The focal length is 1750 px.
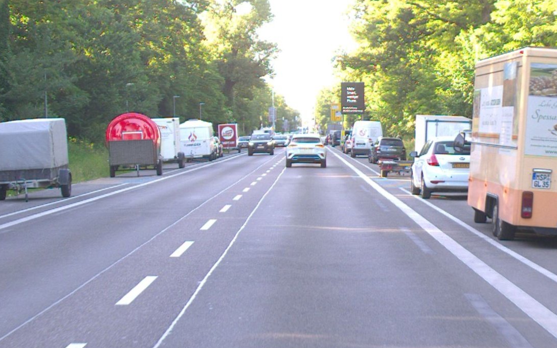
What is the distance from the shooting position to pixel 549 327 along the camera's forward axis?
544 inches

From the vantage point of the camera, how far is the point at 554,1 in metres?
61.4

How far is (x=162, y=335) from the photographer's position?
43.0 ft

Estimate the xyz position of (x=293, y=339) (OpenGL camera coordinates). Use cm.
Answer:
(11, -120, -1285)

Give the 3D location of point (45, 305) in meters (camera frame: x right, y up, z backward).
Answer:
(-2.05, -1.15, -15.53)

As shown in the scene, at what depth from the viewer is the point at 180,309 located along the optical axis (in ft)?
49.3

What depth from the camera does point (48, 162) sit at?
4412 cm

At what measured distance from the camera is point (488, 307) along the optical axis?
15225mm

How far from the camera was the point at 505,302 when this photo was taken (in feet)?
51.7

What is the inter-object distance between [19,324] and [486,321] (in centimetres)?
374

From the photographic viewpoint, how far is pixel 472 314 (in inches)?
578

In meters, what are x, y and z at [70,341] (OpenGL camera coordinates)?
(-1.51, -1.20, -12.75)

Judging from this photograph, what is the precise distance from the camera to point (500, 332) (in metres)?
13.3
